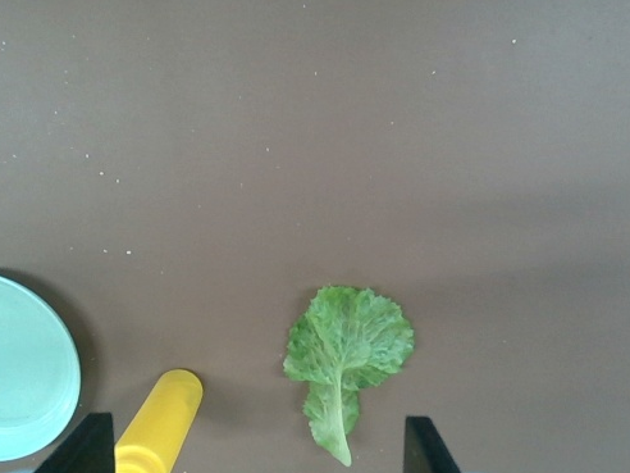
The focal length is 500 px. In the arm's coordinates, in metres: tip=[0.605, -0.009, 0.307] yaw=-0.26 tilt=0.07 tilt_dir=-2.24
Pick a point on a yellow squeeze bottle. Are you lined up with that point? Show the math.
Yellow squeeze bottle: pixel (155, 435)
Where the gripper would land: (291, 251)
Gap right in the picture ≈ -0.102 m
Gap up in the picture ≈ -0.121 m
Picture right, in the arm's axes = (cos(yaw), sin(yaw)) = (cos(-0.26), sin(-0.26)) = (0.966, -0.257)
Picture up, in the arm's axes = (-sin(yaw), cos(yaw)) = (0.257, 0.966)
Move = gap right × picture right + gap up × picture up = -0.102 × (0.966, -0.257) + (-0.121) × (0.257, 0.966) = (-0.130, -0.091) m
New position = tip + move = (0.605, -0.009) + (-0.130, -0.091) = (0.475, -0.100) m
Length of the move = √((-0.130)² + (-0.091)²) = 0.159 m
Lined up (within 0.02 m)? 0.159 ≥ 0.02, so no
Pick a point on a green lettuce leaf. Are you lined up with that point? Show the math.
Green lettuce leaf: pixel (343, 350)
Where the gripper would land: (291, 251)
Gap right in the picture ≈ 0.048 m
Gap up in the picture ≈ -0.092 m
Picture right, in the arm's axes = (cos(yaw), sin(yaw)) = (cos(-0.26), sin(-0.26)) = (0.966, -0.257)
Picture up, in the arm's axes = (-sin(yaw), cos(yaw)) = (0.257, 0.966)
Move = gap right × picture right + gap up × picture up = 0.048 × (0.966, -0.257) + (-0.092) × (0.257, 0.966) = (0.023, -0.101) m
New position = tip + move = (0.605, -0.009) + (0.023, -0.101) = (0.628, -0.110) m
Length of the move = √(0.023² + (-0.101)²) = 0.104 m
Lined up (within 0.02 m)? 0.104 ≥ 0.02, so no
